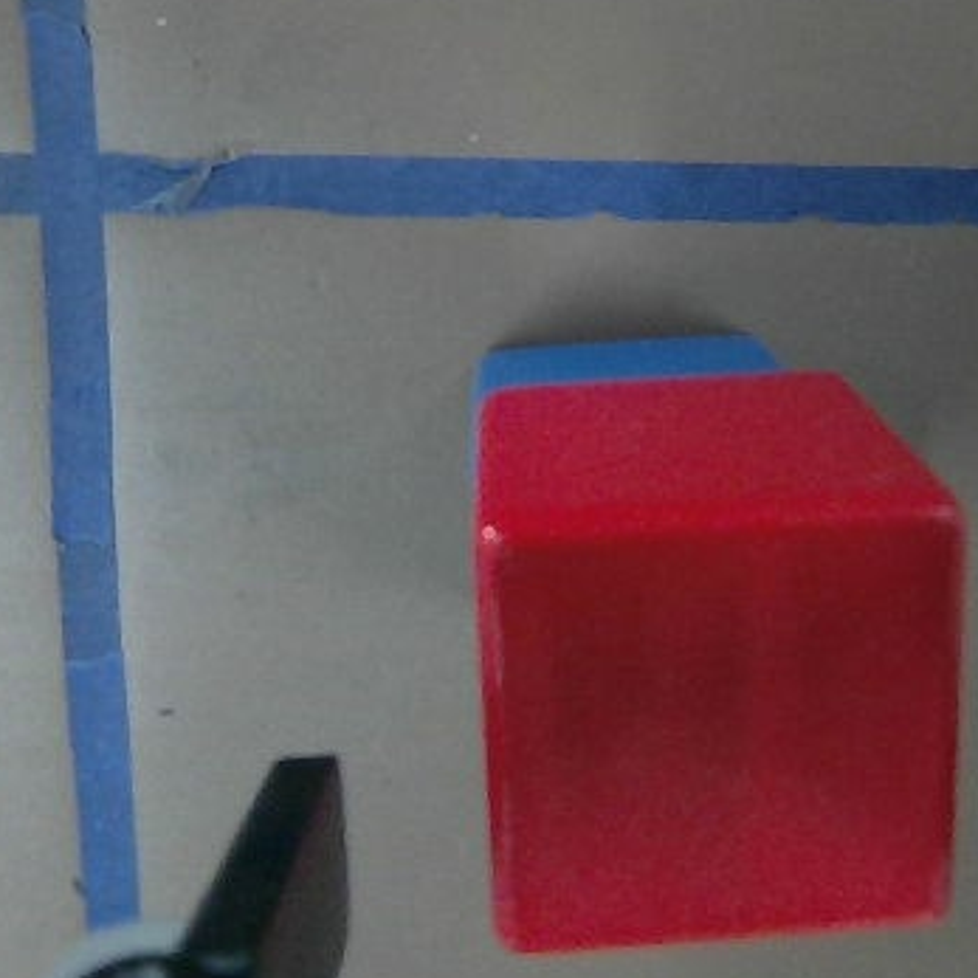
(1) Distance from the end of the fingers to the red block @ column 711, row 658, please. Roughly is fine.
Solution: 0.03 metres
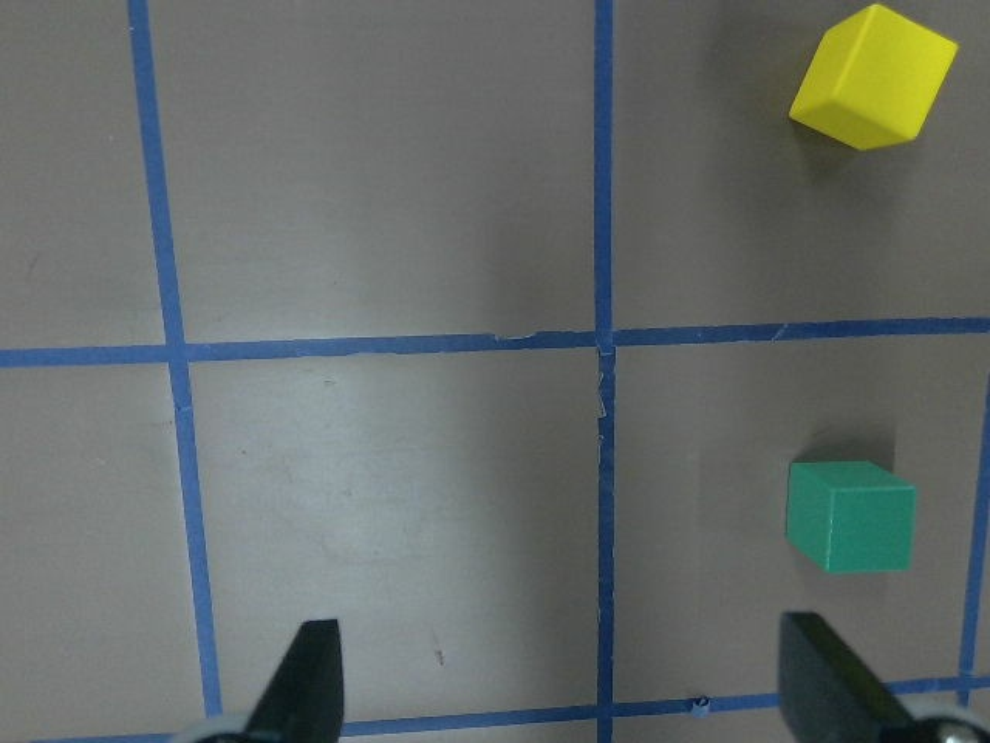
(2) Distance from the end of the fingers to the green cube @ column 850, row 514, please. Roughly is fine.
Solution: 0.29 metres
